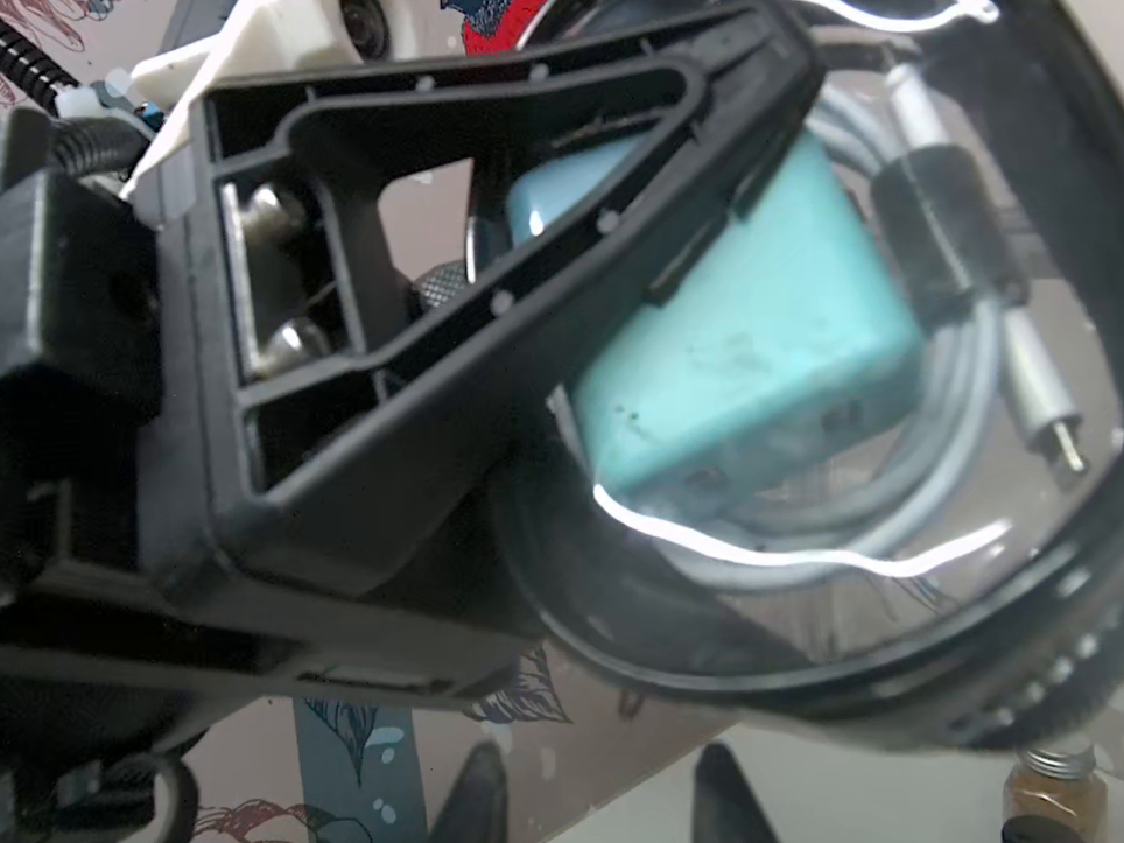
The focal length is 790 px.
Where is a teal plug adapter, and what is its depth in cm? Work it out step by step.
Position in the image: (754, 376)
Edges: (638, 507), (878, 249)
Apparent size = √((878 − 638)² + (507 − 249)²) = 352 px
Actual size ≈ 3.9 cm
Depth = focal length × actual size / apparent size = 790 × 3.9 / 352 = 8.8 cm
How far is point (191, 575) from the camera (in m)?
0.076
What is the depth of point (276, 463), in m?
0.079
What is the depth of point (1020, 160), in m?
0.087
